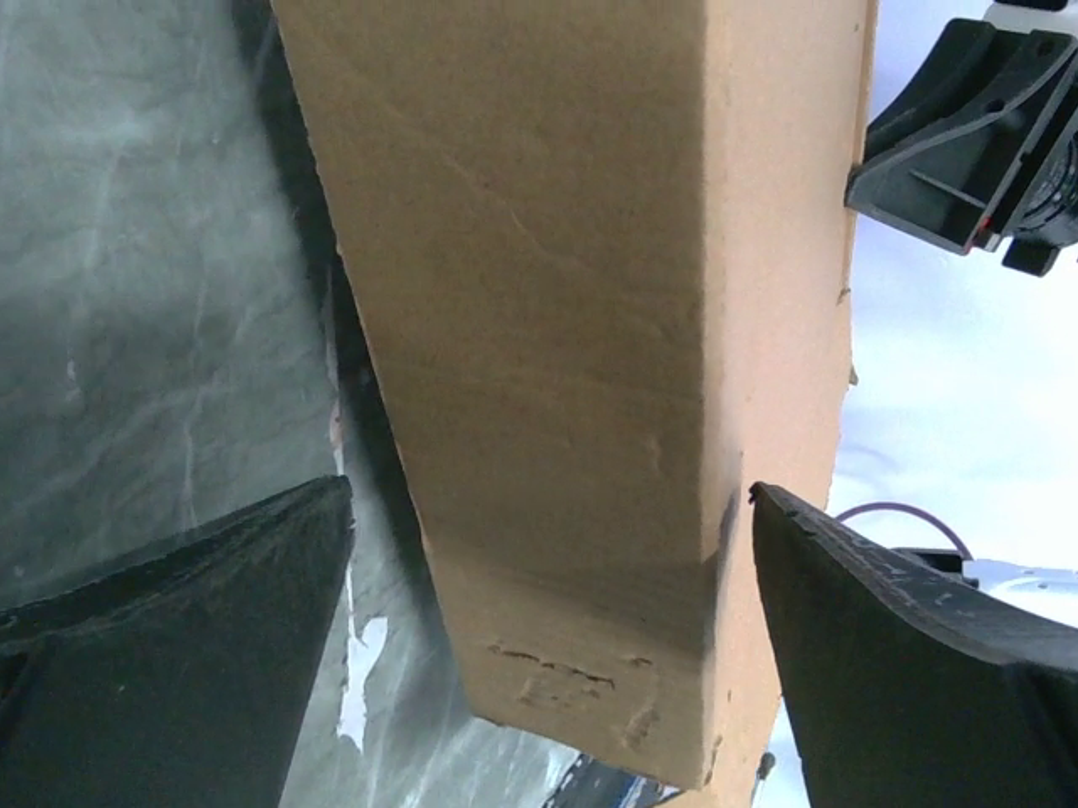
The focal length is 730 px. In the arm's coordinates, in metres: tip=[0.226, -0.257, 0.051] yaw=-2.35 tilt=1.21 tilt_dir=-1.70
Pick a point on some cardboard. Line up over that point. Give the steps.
Cardboard: pixel (587, 155)
Spot straight below the gripper: (389, 461)
Gap right in the image ≈ -0.030 m (as if seen from straight overhead; perspective puts the point's pixel right of the landing spot)
Gap up in the image ≈ 0.065 m
Image right, in the arm's axes = (cos(yaw), sin(yaw)) = (cos(-2.35), sin(-2.35)) = (-0.703, -0.711)
Image up, in the arm's axes = (-sin(yaw), cos(yaw)) = (0.711, -0.703)
Move = gap right × image right + gap up × image up = -0.030 × (-0.703, -0.711) + 0.065 × (0.711, -0.703) = (0.067, -0.024) m
Target = tip + move = (0.226, -0.257) + (0.067, -0.024) = (0.293, -0.281) m
Length of the move = √(0.067² + (-0.024)²) = 0.071 m
Lined up before the move (within 0.02 m)? 0.071 ≥ 0.02, so no
